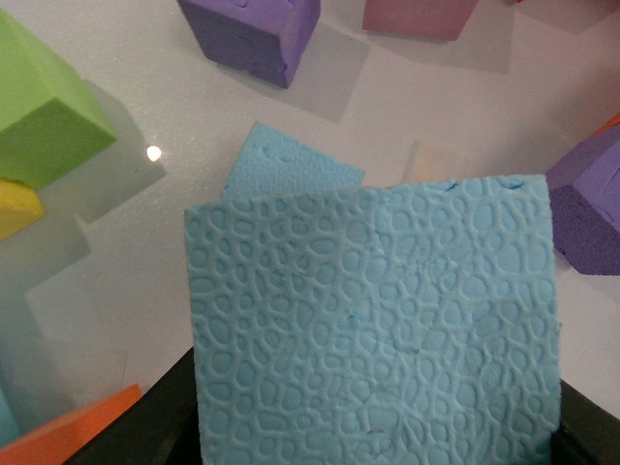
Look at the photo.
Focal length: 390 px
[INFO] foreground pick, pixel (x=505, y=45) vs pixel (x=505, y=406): pixel (x=505, y=406)
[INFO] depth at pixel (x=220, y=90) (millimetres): 252
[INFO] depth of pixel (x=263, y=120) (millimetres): 249
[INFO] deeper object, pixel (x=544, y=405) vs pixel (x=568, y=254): pixel (x=568, y=254)
